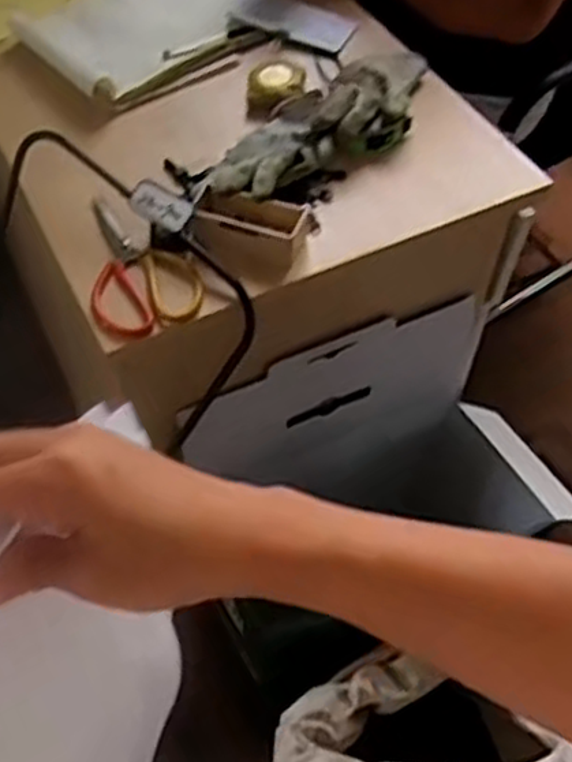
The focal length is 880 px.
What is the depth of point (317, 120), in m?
0.91
